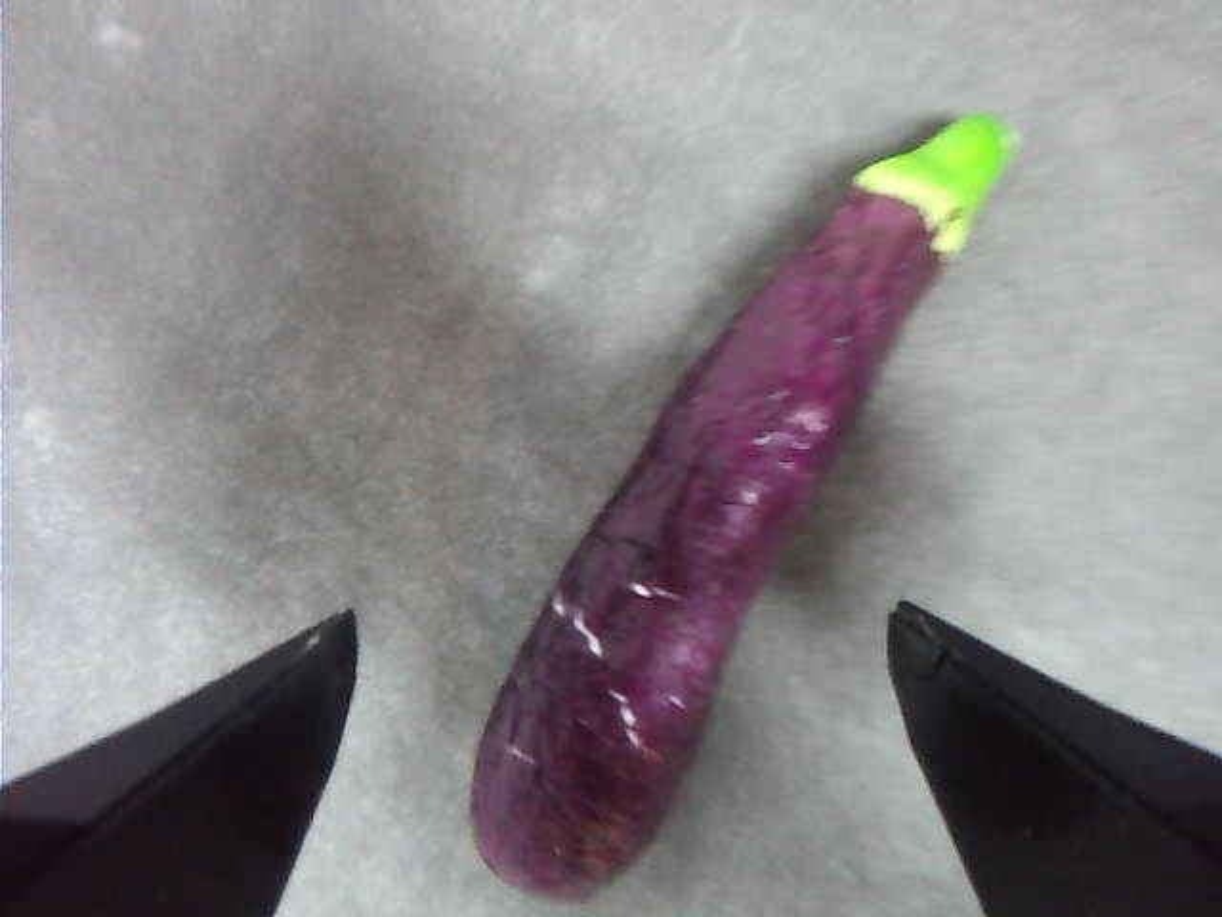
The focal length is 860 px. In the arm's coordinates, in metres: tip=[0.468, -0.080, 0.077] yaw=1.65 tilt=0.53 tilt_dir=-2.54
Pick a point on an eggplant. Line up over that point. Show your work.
Eggplant: at (718, 524)
Where the gripper would land: (668, 619)
Gap right in the image ≈ 0.009 m
Gap up in the image ≈ 0.017 m
Image right, in the arm's axes = (cos(yaw), sin(yaw)) = (cos(1.65), sin(1.65)) = (-0.079, 0.997)
Image up, in the arm's axes = (-sin(yaw), cos(yaw)) = (-0.997, -0.079)
Move = gap right × image right + gap up × image up = 0.009 × (-0.079, 0.997) + 0.017 × (-0.997, -0.079) = (-0.018, 0.008) m
Target = tip + move = (0.468, -0.080) + (-0.018, 0.008) = (0.450, -0.072) m
Distance to move = √((-0.018)² + 0.008²) = 0.01970 m
Lined up to begin with (within 0.02 m)? 0.01970 < 0.02, so yes
